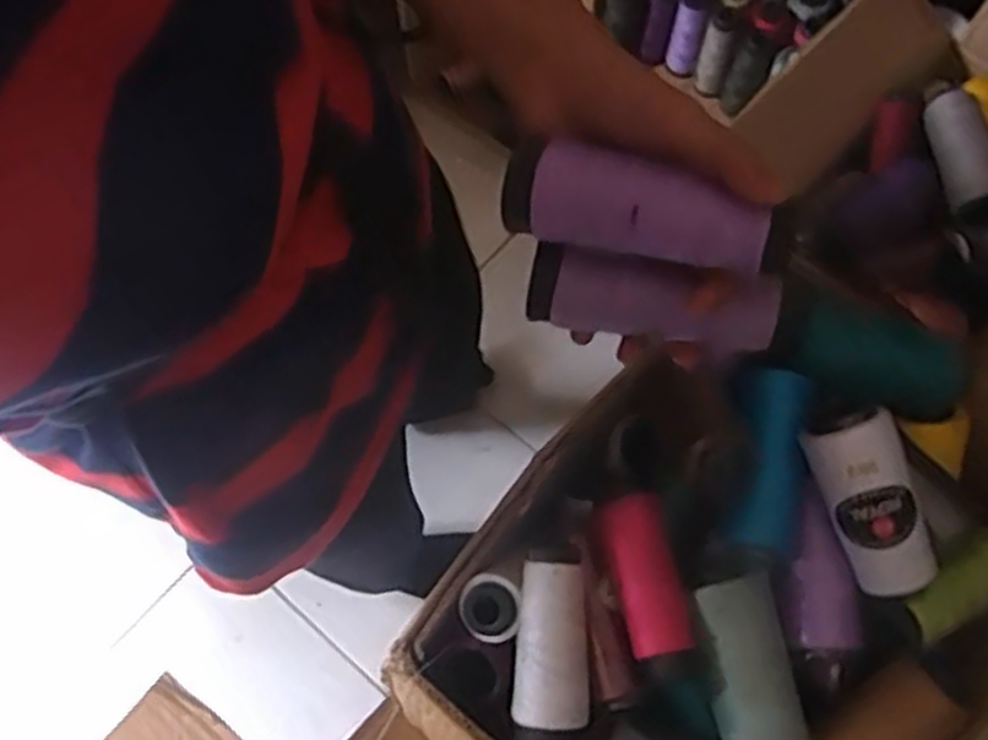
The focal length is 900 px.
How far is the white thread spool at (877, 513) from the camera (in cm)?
51.8
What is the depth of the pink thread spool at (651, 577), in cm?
52.5
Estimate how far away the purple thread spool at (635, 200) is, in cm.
37.1
